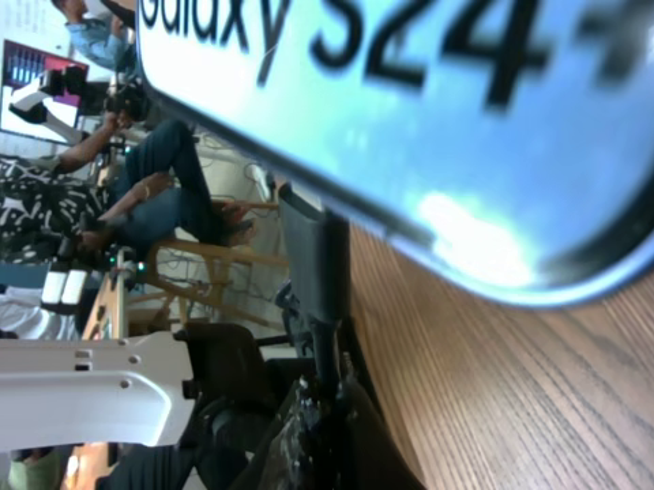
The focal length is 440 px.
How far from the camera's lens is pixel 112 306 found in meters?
1.599

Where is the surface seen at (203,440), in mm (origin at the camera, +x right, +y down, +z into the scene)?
(-89, 141, 320)

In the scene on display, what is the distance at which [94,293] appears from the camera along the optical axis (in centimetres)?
175.9

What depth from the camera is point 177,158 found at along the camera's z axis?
1958 mm

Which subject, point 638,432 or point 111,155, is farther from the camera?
point 111,155

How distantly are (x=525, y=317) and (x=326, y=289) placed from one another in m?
0.245

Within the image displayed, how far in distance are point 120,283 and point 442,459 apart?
1.559 m

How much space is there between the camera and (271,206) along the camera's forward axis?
240.4 centimetres

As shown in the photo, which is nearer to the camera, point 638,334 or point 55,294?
point 638,334

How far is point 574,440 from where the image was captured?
251 millimetres

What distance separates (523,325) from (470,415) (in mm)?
78

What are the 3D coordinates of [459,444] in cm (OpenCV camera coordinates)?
(9.7, 14.5, 31.7)

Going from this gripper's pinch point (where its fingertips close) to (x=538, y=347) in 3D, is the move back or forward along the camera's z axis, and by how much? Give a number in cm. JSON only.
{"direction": "forward", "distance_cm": 18.3}

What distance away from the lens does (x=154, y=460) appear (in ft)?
3.606

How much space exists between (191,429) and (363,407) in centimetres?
27.6

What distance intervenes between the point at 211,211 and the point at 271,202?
0.513 meters

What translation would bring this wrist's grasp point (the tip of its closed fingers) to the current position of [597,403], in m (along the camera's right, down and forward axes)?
(0.151, 0.055, 0.149)

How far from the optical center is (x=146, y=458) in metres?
1.104

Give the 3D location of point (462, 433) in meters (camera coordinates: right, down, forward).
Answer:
(0.098, 0.136, 0.316)

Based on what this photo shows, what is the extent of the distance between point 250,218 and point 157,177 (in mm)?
563

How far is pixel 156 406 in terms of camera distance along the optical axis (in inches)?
11.62

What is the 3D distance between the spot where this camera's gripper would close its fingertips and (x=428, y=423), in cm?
28.2

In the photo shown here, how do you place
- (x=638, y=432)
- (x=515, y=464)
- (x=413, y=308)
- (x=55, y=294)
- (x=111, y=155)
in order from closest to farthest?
1. (x=638, y=432)
2. (x=515, y=464)
3. (x=413, y=308)
4. (x=55, y=294)
5. (x=111, y=155)

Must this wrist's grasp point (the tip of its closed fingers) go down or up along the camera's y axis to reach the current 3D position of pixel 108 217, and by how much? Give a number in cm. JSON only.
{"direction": "up", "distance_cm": 14.4}

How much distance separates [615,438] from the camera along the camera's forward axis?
0.767 feet

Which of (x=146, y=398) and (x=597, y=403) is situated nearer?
(x=597, y=403)

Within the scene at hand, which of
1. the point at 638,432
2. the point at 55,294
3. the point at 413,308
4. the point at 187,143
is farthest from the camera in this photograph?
the point at 187,143
